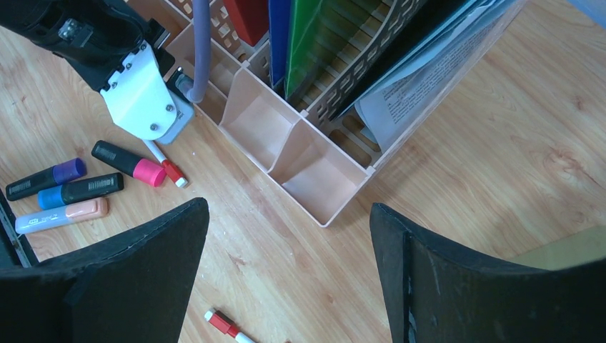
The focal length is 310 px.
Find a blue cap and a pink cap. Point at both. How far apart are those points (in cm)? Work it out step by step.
Blue cap: pixel (49, 196), depth: about 38.0 cm
Pink cap: pixel (148, 171), depth: about 37.0 cm
Gap across the image: about 13.3 cm
Depth gap = 38.0 - 37.0 = 1.0 cm
Straight-line distance = sqrt(gap across the image^2 + depth gap^2) = sqrt(13.3^2 + 1.0^2) = 13.3 cm
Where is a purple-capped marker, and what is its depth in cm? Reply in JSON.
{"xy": [66, 171], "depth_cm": 38.5}
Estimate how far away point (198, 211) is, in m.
0.135
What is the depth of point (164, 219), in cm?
11.2
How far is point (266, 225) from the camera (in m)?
0.357
